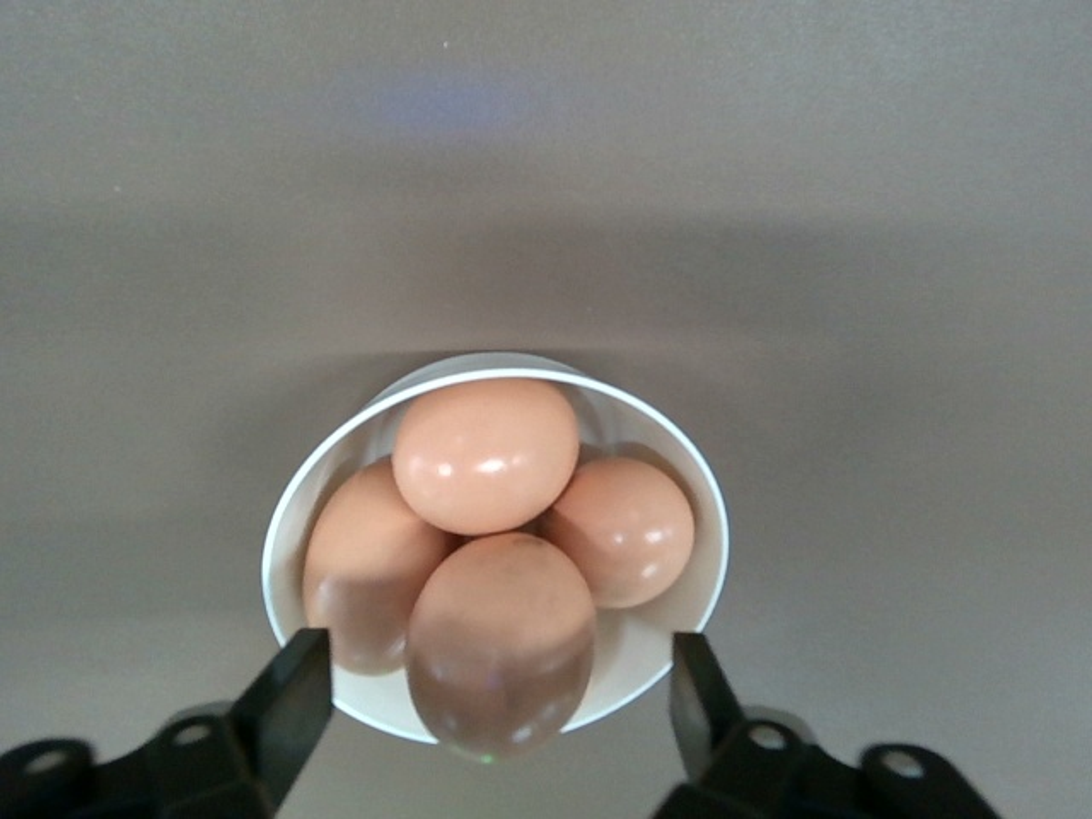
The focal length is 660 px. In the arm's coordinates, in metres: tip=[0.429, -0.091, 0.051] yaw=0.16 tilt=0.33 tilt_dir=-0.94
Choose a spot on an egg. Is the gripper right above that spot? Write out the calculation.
Egg: pixel (500, 644)
Spot straight below the gripper: (506, 652)
Gap right in the picture ≈ -0.003 m
Gap up in the picture ≈ 0.016 m
Picture right, in the arm's axes = (cos(yaw), sin(yaw)) = (cos(0.16), sin(0.16)) = (0.987, 0.159)
Picture up, in the arm's axes = (-sin(yaw), cos(yaw)) = (-0.159, 0.987)
Move = gap right × picture right + gap up × picture up = -0.003 × (0.987, 0.159) + 0.016 × (-0.159, 0.987) = (-0.006, 0.015) m
Goal = tip + move = (0.429, -0.091) + (-0.006, 0.015) = (0.423, -0.076) m
Length of the move = √((-0.006)² + 0.015²) = 0.016 m
Lined up (within 0.02 m)? 0.016 < 0.02, so yes
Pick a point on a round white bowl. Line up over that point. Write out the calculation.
Round white bowl: pixel (698, 495)
Spot straight below the gripper: (506, 652)
Gap right in the picture ≈ 0.056 m
Gap up in the picture ≈ 0.026 m
Picture right, in the arm's axes = (cos(yaw), sin(yaw)) = (cos(0.16), sin(0.16)) = (0.987, 0.159)
Picture up, in the arm's axes = (-sin(yaw), cos(yaw)) = (-0.159, 0.987)
Move = gap right × picture right + gap up × picture up = 0.056 × (0.987, 0.159) + 0.026 × (-0.159, 0.987) = (0.051, 0.035) m
Goal = tip + move = (0.429, -0.091) + (0.051, 0.035) = (0.480, -0.056) m
Length of the move = √(0.051² + 0.035²) = 0.062 m
Lined up to begin with (within 0.02 m)? 0.062 ≥ 0.02, so no
